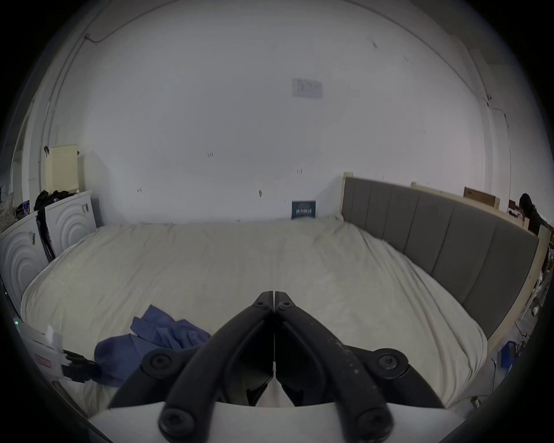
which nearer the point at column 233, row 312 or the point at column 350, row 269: The point at column 233, row 312.
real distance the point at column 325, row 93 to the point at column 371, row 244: 108 centimeters.
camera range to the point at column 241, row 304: 40 centimeters.
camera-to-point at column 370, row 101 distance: 96 centimeters.
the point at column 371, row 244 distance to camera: 65 centimeters.
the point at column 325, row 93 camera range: 93 centimeters.
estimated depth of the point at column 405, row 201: 52 centimeters.
